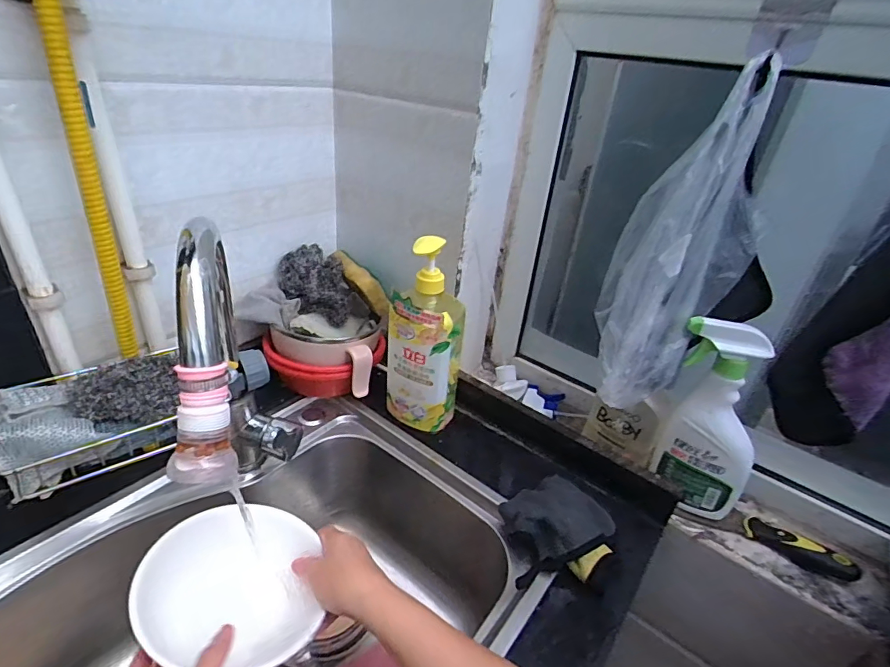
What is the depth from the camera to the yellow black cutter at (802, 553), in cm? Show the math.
Opposite edges: (742, 526), (861, 577)
Actual span across the line of sight ~ 14.9 cm
Span in the image = sqrt((861 - 742)**2 + (577 - 526)**2) = 129 px
Focal length ~ 470 px
Distance from the camera = focal length * actual span / span in the image = 470 * 14.9 / 129 = 54.3 cm
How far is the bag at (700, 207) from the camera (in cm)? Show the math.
Opposite edges: (778, 54), (611, 406)
Actual span across the line of sight ~ 41.1 cm
Span in the image = sqrt((778 - 611)**2 + (406 - 54)**2) = 390 px
Distance from the camera = focal length * actual span / span in the image = 470 * 41.1 / 390 = 49.5 cm
